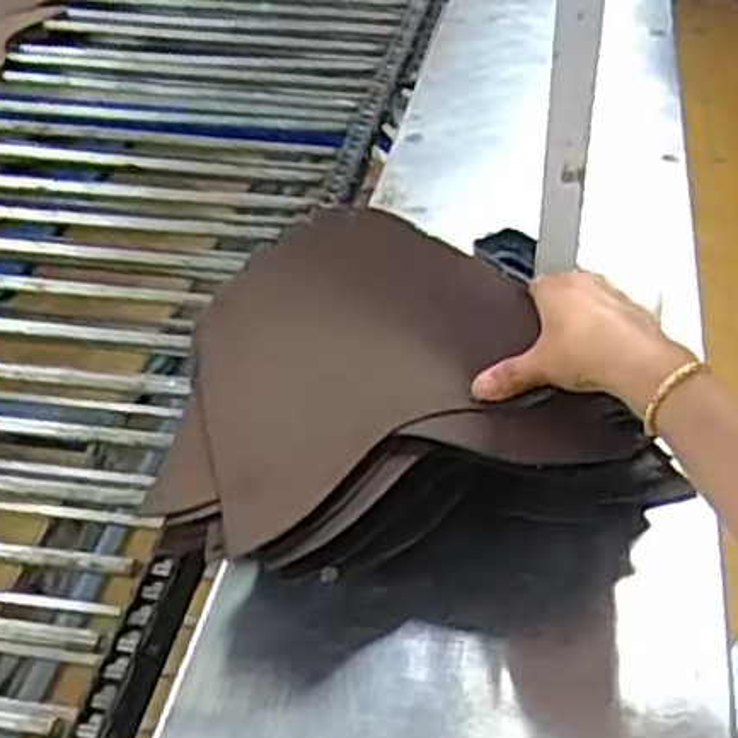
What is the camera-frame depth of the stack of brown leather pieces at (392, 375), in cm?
65.4
